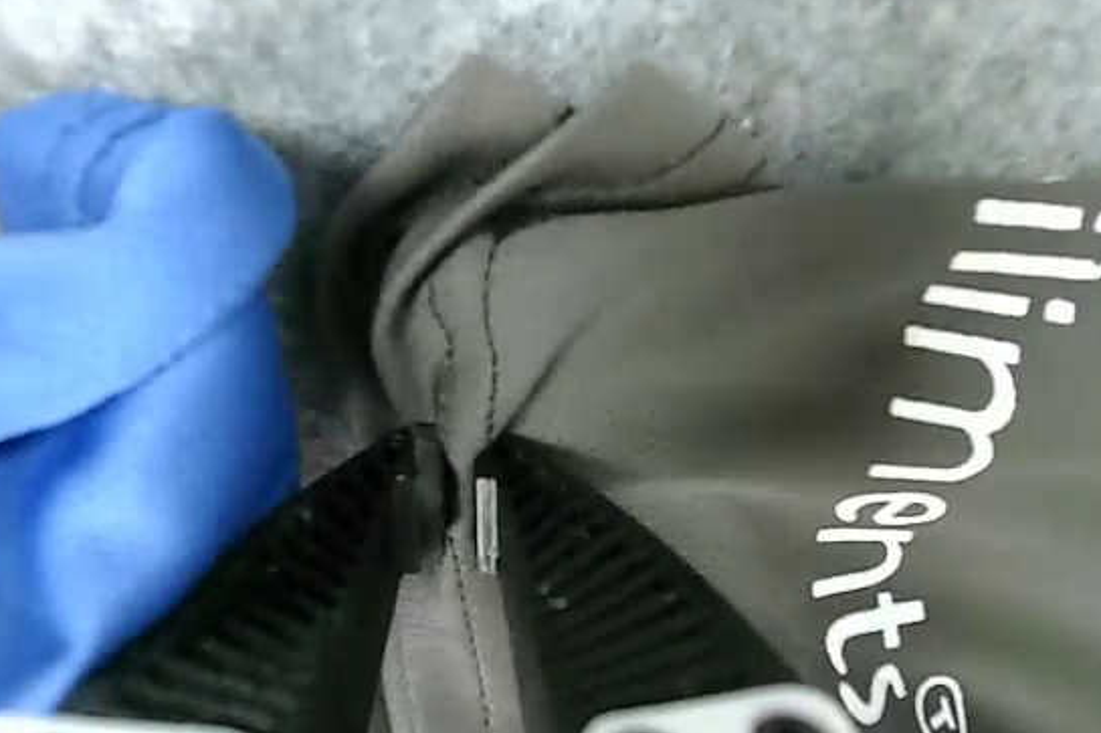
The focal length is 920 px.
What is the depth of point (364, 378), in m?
0.114
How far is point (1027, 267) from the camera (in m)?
0.108
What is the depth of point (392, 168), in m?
0.100
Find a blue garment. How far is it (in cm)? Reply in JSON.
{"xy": [85, 313], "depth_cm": 8.0}
